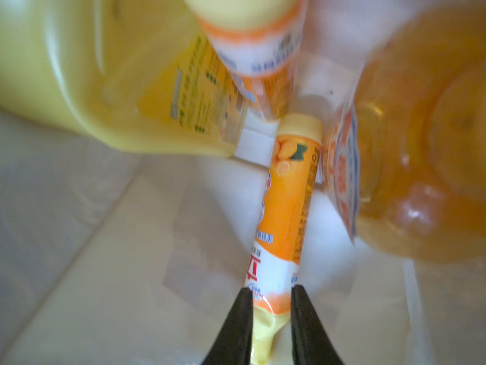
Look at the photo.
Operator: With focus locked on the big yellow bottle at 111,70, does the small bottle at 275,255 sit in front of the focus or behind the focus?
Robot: behind the focus
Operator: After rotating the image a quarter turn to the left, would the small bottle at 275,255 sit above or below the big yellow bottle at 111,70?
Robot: above
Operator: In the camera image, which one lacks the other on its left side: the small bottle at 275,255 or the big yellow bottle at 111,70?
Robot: the big yellow bottle
